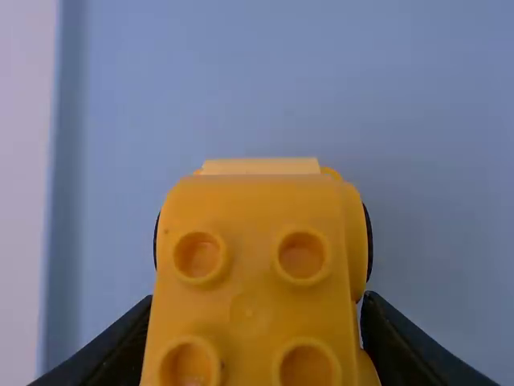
Question: Based on the wrist camera, what up or down move of the end effector aligns it with the yellow car at column 257, row 241? Tell me briefly.
Answer: 3.6 centimeters up in the tool frame.

